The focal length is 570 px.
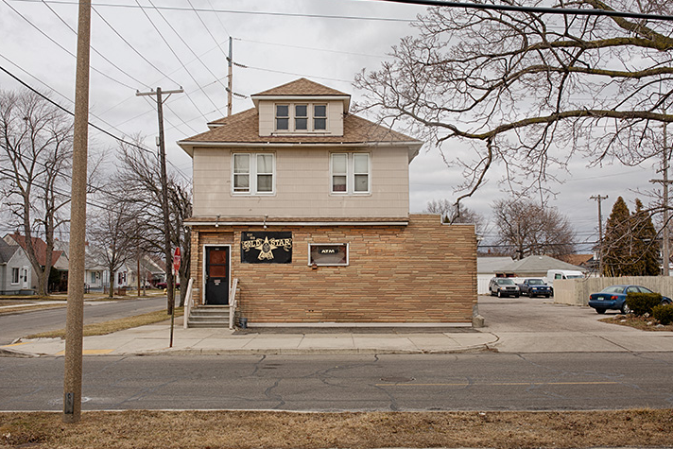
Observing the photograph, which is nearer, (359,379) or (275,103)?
(359,379)

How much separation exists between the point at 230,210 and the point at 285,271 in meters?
3.12

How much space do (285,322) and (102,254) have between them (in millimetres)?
45363

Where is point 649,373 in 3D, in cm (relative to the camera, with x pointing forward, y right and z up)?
(1241, 678, -323)

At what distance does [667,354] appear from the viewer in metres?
15.8

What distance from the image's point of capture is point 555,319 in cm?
2467

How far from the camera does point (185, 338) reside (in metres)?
18.0

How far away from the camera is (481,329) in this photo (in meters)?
20.5

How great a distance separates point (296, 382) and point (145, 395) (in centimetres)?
290

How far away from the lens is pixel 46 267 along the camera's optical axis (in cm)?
5346

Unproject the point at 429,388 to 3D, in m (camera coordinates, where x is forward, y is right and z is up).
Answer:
(10.63, 1.73, -3.05)

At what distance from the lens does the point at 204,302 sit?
21753 mm

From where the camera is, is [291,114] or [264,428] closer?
[264,428]

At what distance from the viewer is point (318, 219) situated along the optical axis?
2105 centimetres

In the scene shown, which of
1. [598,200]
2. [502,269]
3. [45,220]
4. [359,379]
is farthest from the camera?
[502,269]

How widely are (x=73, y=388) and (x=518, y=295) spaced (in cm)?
4494

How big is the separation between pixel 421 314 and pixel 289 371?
30.2 ft

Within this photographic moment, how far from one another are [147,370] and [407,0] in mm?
9644

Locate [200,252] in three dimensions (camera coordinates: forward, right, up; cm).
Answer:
(2149, -509, -106)

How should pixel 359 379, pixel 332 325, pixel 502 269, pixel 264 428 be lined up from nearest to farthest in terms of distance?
pixel 264 428 < pixel 359 379 < pixel 332 325 < pixel 502 269

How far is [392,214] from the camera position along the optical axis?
2138 cm

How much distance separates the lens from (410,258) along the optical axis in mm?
21098

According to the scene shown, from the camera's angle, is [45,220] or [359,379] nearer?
[359,379]
